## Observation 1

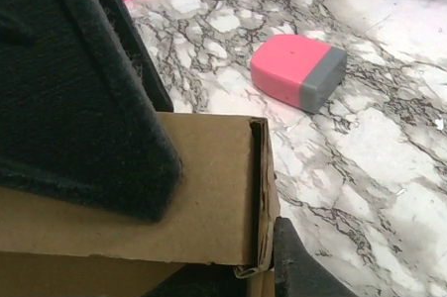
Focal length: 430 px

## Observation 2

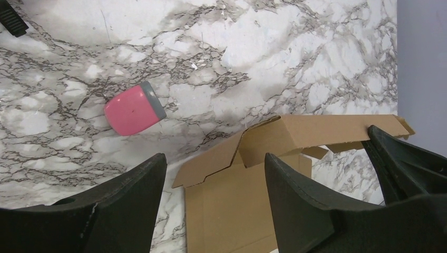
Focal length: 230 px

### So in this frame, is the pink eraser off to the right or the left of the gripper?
left

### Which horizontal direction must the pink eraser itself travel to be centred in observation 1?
left

